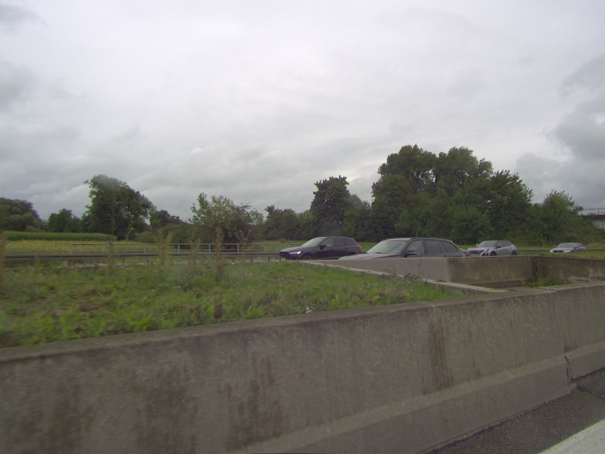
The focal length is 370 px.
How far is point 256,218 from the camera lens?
52408 millimetres

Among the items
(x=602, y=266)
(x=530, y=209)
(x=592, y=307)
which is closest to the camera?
(x=592, y=307)

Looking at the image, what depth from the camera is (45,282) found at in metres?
3.76

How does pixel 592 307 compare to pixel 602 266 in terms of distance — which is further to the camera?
pixel 602 266

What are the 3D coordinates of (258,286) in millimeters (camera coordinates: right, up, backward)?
(-457, -595, -3822)

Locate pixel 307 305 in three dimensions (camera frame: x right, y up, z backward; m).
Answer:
(0.04, -0.58, -2.85)

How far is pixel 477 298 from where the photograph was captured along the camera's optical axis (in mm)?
3311

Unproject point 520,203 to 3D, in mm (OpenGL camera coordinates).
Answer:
(41902, 4318, -73080)

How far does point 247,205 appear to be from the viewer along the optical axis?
52.9 meters

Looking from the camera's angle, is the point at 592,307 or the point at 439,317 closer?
the point at 439,317

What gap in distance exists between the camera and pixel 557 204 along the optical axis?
2712 inches

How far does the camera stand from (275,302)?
2913 millimetres

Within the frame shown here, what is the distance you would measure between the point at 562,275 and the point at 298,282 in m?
9.78

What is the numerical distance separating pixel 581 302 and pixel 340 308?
3.13m

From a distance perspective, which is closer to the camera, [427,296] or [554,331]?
[427,296]

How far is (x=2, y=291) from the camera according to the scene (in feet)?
10.2

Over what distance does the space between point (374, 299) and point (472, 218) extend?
3042 inches

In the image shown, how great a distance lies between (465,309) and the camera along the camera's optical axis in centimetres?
316

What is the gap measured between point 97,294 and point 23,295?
548 millimetres

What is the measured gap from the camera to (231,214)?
164ft

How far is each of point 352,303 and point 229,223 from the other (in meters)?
47.7

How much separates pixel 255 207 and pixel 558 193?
5945cm

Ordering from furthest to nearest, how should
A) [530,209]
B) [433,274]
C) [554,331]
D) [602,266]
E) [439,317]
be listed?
[530,209]
[602,266]
[433,274]
[554,331]
[439,317]
